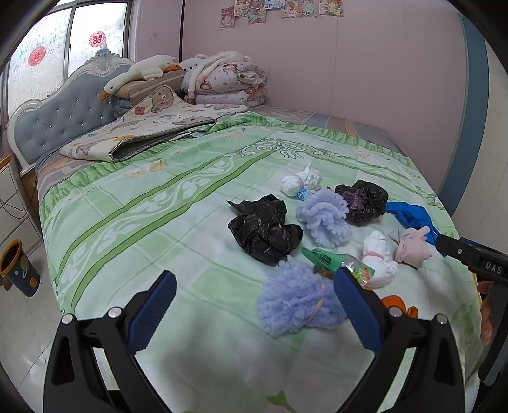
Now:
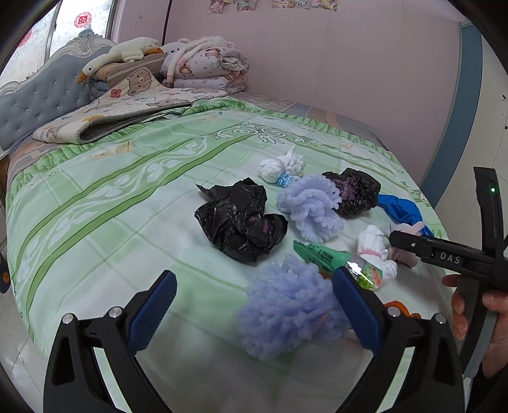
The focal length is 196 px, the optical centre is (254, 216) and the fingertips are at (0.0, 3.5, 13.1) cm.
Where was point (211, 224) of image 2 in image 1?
[241, 234]
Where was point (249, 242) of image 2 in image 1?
[272, 247]
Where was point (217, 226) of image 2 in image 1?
[246, 235]
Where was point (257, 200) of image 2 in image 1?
[278, 213]
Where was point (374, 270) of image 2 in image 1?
[365, 269]
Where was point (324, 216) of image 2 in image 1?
[334, 224]
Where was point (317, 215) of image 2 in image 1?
[327, 224]
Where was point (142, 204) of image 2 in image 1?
[181, 217]
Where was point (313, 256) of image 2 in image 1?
[316, 258]
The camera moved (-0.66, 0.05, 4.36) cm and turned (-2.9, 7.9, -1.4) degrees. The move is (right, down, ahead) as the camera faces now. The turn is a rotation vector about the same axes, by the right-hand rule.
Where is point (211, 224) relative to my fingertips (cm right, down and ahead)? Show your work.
Same point in image 1: (241, 234)
Lens distortion: small
With the camera's turn undone = (241, 234) rotated by (2.9, -7.9, 1.4) degrees = (213, 224)
Parallax in x = 213 - 211 = 2 px, too small to triangulate
Depth ≈ 16.2 cm
Right of the camera = (x - centre x) · depth / focal length = (211 - 254) · 16.2 / 196 = -3.6 cm
Down from the camera = (y - centre y) · depth / focal length = (224 - 216) · 16.2 / 196 = 0.7 cm
Offset = (right, down, depth) - fingertips = (-3.6, 0.7, 16.2) - (0.0, 3.5, 13.1) = (-3.6, -2.8, 3.1) cm
Between the fingers? no
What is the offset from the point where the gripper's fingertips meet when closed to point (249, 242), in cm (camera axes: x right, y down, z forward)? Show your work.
Same point in image 1: (272, 247)
Lens distortion: small
With the camera's turn undone = (272, 247) rotated by (2.9, -7.9, 1.4) degrees = (244, 237)
Parallax in x = 244 - 249 = -5 px, too small to triangulate
Depth ≈ 15.4 cm
Right of the camera = (x - centre x) · depth / focal length = (249 - 254) · 15.4 / 196 = -0.4 cm
Down from the camera = (y - centre y) · depth / focal length = (242 - 216) · 15.4 / 196 = 2.0 cm
Offset = (right, down, depth) - fingertips = (-0.4, 2.0, 15.4) - (0.0, 3.5, 13.1) = (-0.4, -1.5, 2.3) cm
Between the fingers? no
